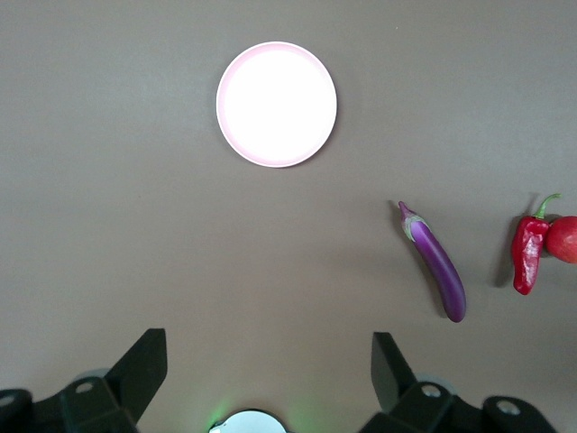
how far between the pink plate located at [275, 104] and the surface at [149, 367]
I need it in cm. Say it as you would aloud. Fifty-two centimetres.
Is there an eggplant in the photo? Yes, there is a purple eggplant lying on the surface.
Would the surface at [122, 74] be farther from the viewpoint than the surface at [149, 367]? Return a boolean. True
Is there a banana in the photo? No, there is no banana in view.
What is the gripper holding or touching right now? The gripper isn't holding anything, as its jaws are open and apart.
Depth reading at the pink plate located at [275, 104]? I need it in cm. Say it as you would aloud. Fifty-nine centimetres.
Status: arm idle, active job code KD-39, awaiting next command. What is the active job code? KD-39
